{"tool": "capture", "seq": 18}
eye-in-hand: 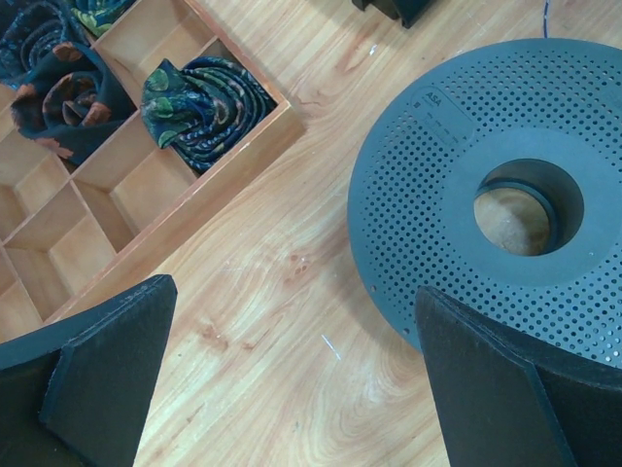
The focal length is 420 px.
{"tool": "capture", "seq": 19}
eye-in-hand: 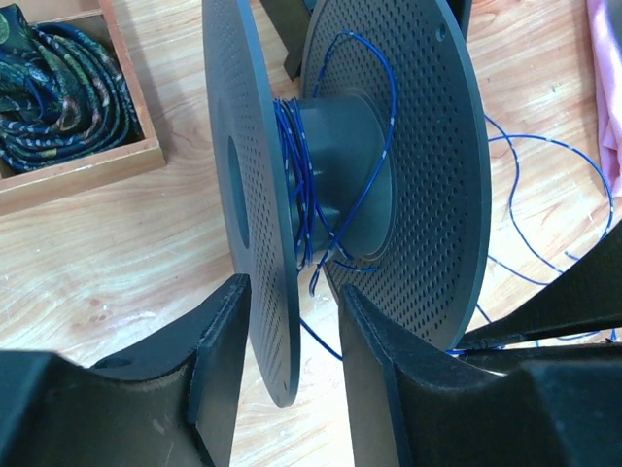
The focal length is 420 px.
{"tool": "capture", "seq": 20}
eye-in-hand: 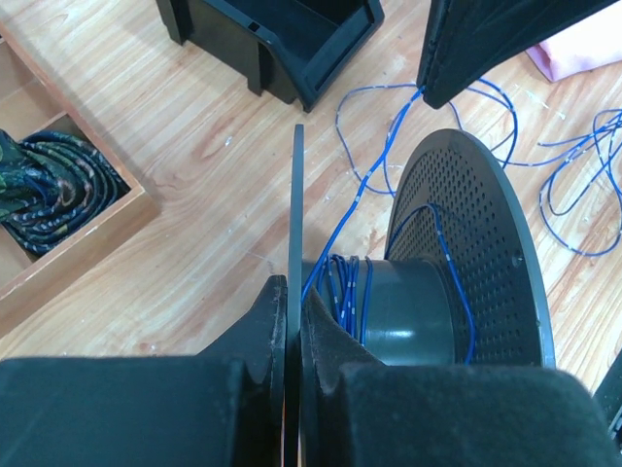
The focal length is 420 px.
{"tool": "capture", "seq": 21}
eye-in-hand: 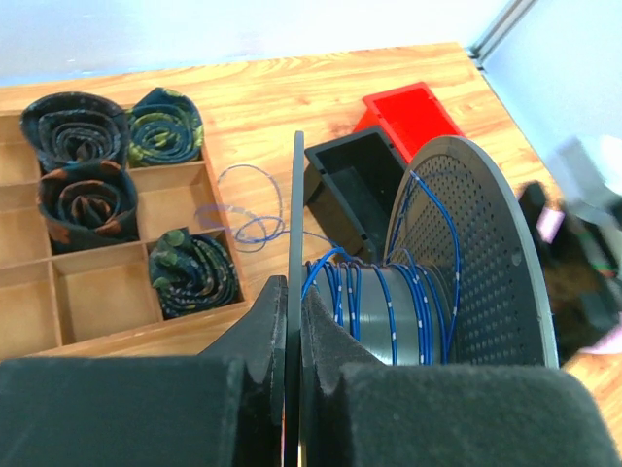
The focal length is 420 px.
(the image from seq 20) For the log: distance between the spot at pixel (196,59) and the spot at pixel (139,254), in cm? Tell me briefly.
Straight line: 18.7cm.
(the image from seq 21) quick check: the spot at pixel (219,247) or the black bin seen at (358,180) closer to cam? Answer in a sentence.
The spot at pixel (219,247) sits closer.
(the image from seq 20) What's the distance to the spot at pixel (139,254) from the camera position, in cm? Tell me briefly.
32.4cm.
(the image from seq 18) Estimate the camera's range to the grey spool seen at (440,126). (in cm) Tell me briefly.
Maybe 25.1cm.
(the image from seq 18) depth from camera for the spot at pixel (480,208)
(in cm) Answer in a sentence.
I'd estimate 30.1cm.
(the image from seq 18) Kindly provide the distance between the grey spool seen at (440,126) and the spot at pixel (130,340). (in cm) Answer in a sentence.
That's roughly 20.9cm.
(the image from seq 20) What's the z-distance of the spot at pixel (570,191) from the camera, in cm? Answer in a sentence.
The camera is 37.6cm from the spot at pixel (570,191).
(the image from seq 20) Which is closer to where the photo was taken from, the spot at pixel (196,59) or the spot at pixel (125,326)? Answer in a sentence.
Pretty sure it's the spot at pixel (125,326).
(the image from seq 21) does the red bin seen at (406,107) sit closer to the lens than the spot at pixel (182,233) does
No
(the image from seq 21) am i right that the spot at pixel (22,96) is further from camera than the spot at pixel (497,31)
No
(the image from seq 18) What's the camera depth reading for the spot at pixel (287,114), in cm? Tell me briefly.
Maybe 30.5cm.
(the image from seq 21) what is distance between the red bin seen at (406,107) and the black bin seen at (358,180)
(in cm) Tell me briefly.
Looks like 13.6cm.
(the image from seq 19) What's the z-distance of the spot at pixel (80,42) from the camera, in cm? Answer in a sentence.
The spot at pixel (80,42) sits about 24.1cm away.
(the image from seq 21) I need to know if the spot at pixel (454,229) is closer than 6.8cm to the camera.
No
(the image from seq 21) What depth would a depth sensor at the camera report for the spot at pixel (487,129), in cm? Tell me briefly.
74.7cm.
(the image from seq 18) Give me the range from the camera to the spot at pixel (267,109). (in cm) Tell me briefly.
31.4cm, roughly.
